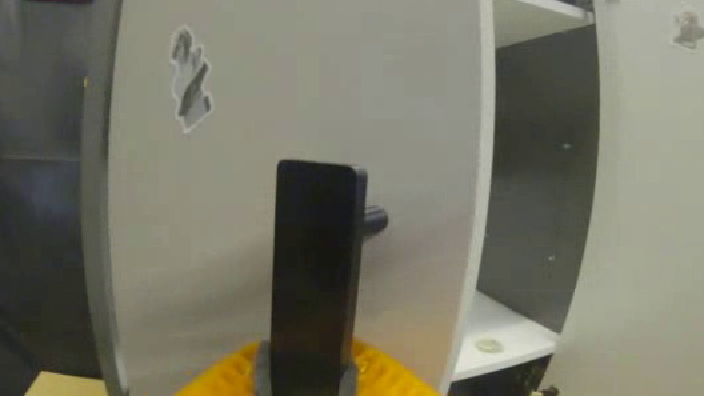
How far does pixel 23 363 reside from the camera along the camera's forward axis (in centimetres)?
63.6

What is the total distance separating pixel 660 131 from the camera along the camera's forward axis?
269 mm

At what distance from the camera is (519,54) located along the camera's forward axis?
1.442ft

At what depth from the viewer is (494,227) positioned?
20.08 inches

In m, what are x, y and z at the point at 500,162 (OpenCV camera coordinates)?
(0.180, -0.044, 0.491)

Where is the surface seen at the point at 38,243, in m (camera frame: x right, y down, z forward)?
(-0.552, 0.117, 0.613)

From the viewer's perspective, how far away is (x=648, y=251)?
288mm

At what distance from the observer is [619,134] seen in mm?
315

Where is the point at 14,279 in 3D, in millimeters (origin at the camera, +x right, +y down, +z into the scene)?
(-615, 205, 605)

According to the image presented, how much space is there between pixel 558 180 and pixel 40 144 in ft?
2.524

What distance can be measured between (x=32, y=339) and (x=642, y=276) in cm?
96.5

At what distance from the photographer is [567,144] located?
387mm

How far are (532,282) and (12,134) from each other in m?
0.826

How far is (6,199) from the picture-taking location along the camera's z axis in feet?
1.887

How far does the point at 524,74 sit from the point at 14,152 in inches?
31.42

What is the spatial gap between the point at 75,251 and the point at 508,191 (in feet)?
2.281

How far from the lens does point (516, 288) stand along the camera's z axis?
0.467 metres
